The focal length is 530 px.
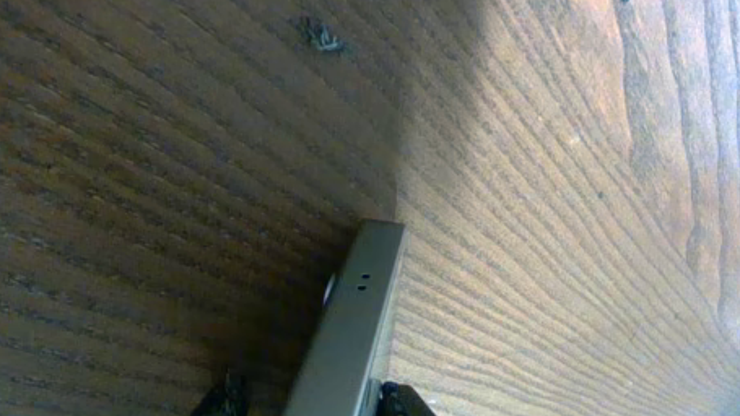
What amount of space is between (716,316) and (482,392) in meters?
0.195

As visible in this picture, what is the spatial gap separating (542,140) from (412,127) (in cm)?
4.1

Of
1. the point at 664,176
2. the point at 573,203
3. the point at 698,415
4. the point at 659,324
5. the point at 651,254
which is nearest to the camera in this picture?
the point at 573,203

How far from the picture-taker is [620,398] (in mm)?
246

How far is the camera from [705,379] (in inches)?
13.18

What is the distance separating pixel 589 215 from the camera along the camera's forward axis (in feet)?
0.497

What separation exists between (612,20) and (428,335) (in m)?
0.081

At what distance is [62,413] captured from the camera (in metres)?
0.074

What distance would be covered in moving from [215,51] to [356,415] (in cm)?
5.1

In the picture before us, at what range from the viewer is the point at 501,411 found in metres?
0.171

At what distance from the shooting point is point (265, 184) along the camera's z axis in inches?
3.18

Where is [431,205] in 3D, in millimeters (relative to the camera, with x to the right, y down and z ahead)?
(12, 0, 108)

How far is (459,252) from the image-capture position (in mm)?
120

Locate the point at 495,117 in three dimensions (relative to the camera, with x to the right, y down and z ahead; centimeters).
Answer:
(2.5, -1.8, 10.9)

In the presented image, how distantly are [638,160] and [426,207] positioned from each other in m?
0.082

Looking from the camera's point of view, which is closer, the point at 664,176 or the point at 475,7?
the point at 475,7

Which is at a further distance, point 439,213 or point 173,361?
point 439,213

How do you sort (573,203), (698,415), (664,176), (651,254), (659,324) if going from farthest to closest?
(698,415) > (659,324) > (651,254) > (664,176) > (573,203)

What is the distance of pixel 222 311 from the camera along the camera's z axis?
85mm

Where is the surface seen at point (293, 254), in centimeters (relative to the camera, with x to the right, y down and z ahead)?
(-1.3, 0.8, 9.0)

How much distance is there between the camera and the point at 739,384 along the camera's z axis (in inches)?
16.53

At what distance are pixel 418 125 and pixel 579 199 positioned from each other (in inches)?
2.68

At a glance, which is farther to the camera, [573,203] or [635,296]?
[635,296]
